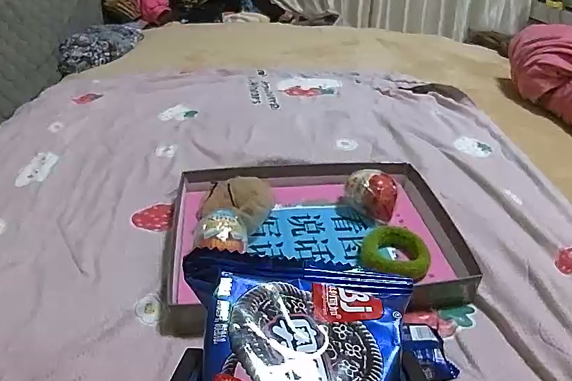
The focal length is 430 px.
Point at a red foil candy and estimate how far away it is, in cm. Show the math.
Pixel: (373, 193)
Edges: (346, 181), (396, 206)
Apparent size = sqrt((396 - 346)**2 + (206 - 181)**2) = 56 px
Actual size ~ 6.5 cm
Distance = focal length * actual size / apparent size = 430 * 6.5 / 56 = 49.9 cm
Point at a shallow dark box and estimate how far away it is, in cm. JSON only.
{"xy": [456, 245], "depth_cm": 45.1}
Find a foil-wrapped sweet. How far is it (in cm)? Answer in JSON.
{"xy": [221, 231], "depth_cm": 40.5}
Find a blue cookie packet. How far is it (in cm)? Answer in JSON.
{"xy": [304, 363], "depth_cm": 10.3}
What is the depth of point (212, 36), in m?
1.331
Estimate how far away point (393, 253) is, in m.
0.464
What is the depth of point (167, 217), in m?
0.492
